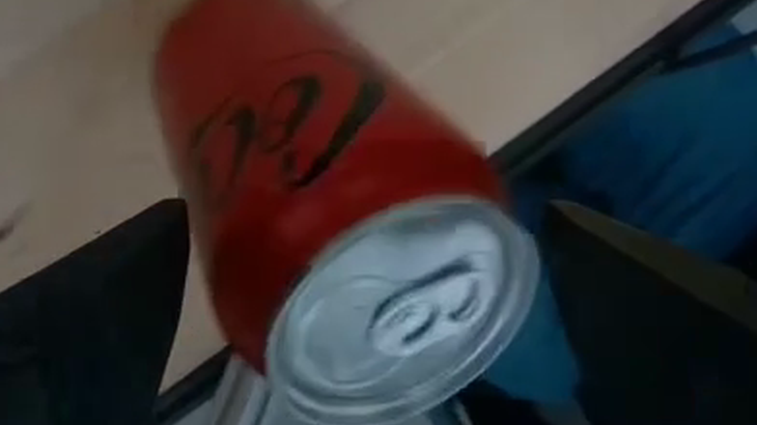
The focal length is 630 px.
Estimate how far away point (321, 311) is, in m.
0.123
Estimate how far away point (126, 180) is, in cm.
24.2
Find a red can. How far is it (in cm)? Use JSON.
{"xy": [317, 196], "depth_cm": 12.2}
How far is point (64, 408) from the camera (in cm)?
6.4
